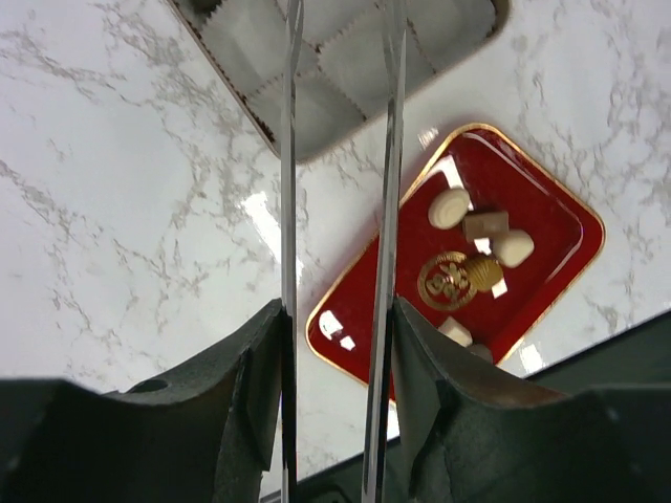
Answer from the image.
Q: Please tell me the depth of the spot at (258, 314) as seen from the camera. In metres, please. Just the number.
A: 0.123
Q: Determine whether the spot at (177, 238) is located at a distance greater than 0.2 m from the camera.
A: Yes.
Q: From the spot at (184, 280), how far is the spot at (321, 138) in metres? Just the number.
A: 0.172
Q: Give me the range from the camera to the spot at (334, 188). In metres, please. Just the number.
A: 0.344
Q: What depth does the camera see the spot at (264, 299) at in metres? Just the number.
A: 0.369
